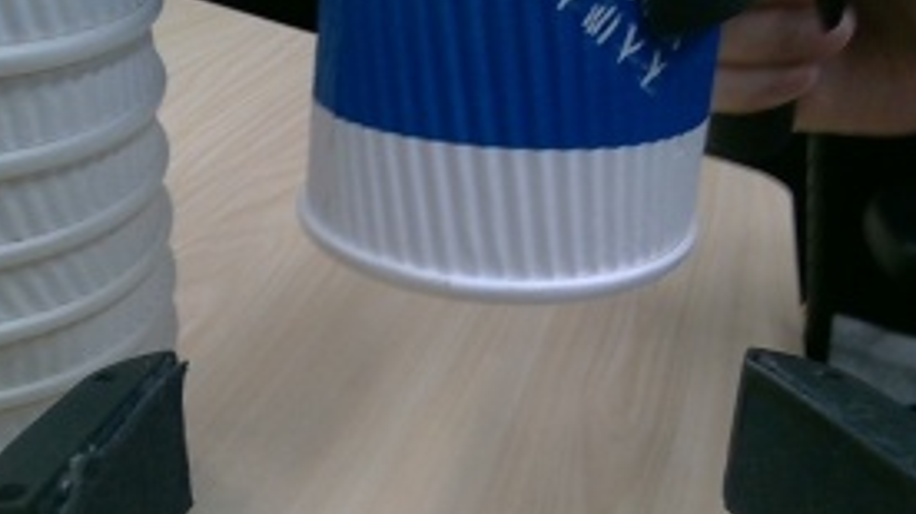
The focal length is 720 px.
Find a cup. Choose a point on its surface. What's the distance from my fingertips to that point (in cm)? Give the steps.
Where the fingertips would meet: pixel (453, 386), depth ≈ 11.2 cm
Cup: pixel (509, 121), depth ≈ 10.2 cm
Forward = object depth - fingertip depth = 10.2 - 11.2 = -1.0 cm
Right of the fingertips ≈ 0.7 cm
Down from the fingertips ≈ -3.8 cm
Straight-line distance = sqrt(forward^2 + right^2 + down^2) = sqrt((-1.0)^2 + 0.7^2 + (-3.8)^2) = 4.0 cm
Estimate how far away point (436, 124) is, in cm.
10.5
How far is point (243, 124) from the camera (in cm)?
39.9
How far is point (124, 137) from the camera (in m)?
0.117
